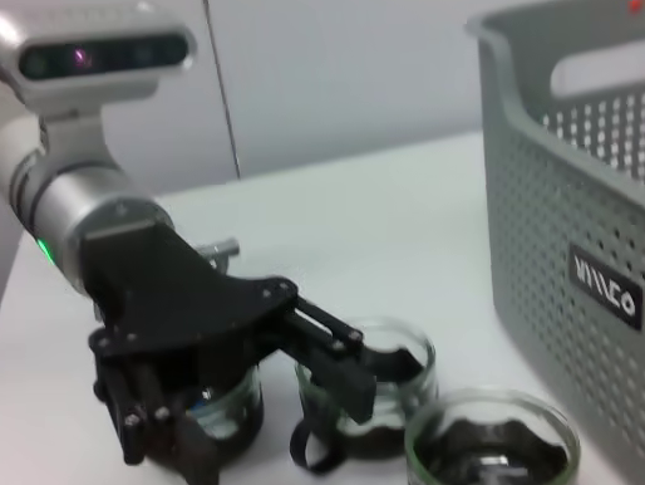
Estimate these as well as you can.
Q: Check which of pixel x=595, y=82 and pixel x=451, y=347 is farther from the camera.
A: That's pixel x=595, y=82.
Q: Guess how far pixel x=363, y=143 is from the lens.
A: Around 33.6 inches.
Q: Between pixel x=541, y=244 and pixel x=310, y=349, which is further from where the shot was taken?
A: It's pixel x=541, y=244.
